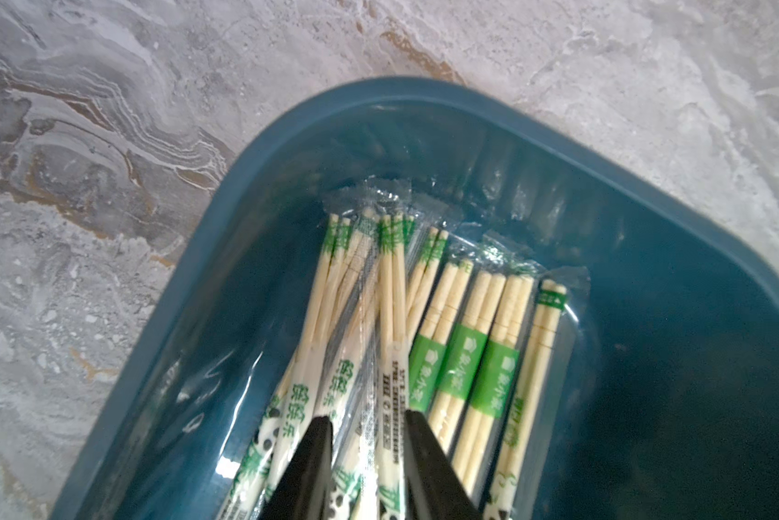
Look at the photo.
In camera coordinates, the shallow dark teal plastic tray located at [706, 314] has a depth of 9 centimetres.
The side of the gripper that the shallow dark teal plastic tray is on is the right.
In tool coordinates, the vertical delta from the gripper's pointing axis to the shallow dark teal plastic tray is 3 centimetres up.
